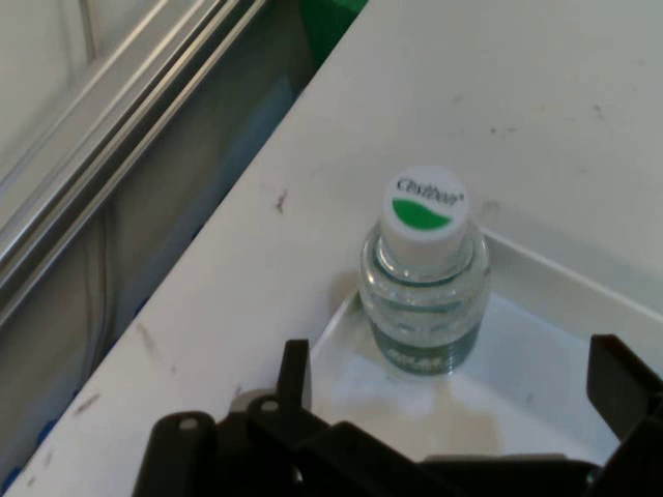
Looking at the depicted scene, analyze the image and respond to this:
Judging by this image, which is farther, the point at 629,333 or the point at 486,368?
the point at 486,368

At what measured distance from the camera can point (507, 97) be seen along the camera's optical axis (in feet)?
1.50

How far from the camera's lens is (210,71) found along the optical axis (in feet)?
1.92

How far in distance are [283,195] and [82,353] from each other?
441 millimetres

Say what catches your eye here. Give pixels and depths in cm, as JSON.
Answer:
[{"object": "bottle", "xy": [426, 274], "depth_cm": 23.8}]

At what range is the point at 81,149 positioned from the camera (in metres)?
0.50

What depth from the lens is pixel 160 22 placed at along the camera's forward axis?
54.7 centimetres

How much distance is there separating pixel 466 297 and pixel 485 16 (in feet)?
1.03

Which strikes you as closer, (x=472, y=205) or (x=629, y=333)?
(x=629, y=333)

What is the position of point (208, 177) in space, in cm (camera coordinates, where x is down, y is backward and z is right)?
(-8.8, -78.8, -15.5)

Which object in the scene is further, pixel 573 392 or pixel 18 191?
pixel 18 191

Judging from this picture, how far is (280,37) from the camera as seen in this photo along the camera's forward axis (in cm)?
75.9

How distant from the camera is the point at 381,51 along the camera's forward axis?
49.2cm

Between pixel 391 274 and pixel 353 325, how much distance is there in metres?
0.12

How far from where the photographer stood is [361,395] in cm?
38.1

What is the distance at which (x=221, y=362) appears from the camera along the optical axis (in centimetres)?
40.5

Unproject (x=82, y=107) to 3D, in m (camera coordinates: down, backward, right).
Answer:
(-0.116, -0.520, -0.205)

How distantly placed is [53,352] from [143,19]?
0.39 m
